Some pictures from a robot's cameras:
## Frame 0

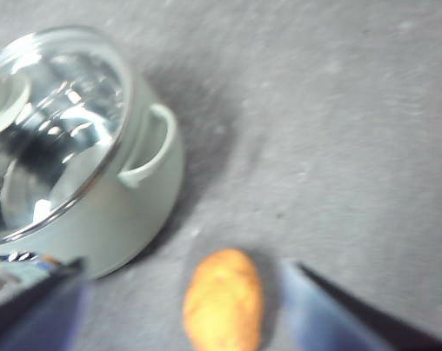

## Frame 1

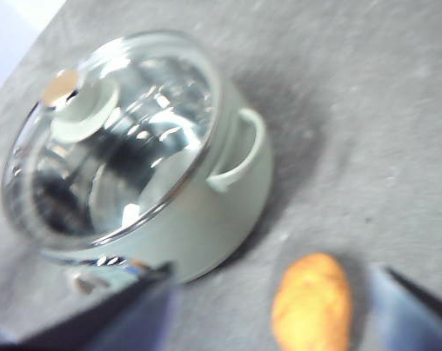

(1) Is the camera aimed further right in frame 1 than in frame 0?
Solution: no
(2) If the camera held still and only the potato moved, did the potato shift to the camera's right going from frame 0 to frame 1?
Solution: yes
